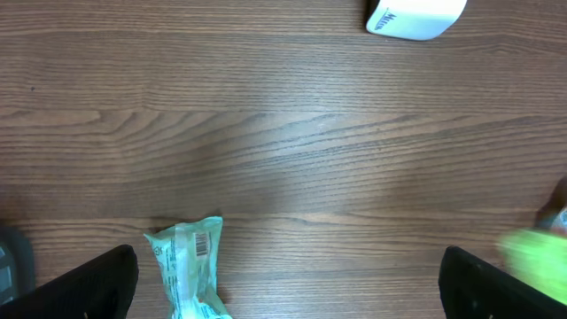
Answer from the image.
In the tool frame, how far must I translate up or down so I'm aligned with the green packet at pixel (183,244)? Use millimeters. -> Down 144 mm.
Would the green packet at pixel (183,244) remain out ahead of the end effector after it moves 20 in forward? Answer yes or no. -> No.
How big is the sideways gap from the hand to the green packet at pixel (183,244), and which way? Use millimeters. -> Left 108 mm.
